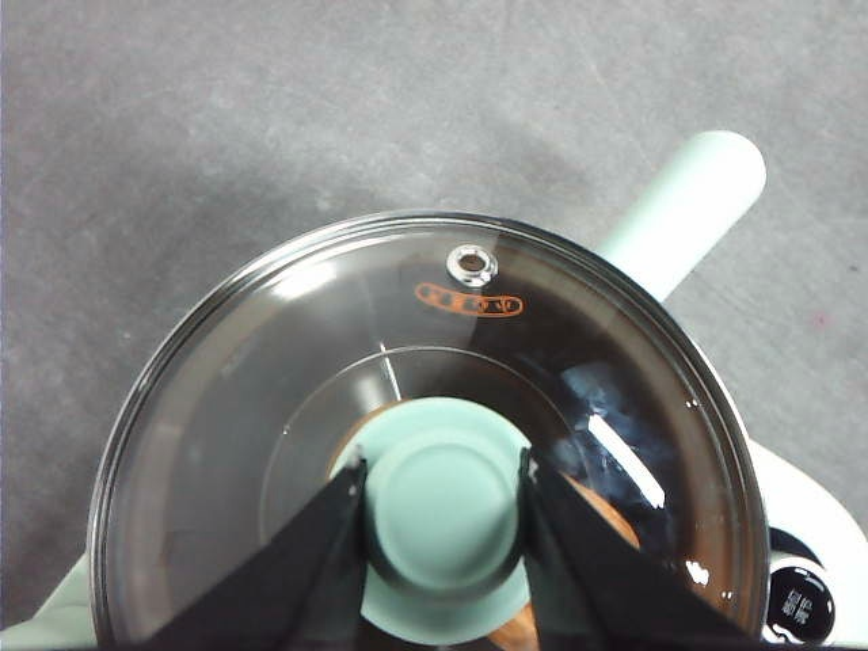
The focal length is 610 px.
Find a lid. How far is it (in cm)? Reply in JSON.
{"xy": [318, 349], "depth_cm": 17.0}
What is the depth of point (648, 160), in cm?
34.3
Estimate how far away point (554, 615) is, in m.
0.095
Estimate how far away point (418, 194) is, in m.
0.331
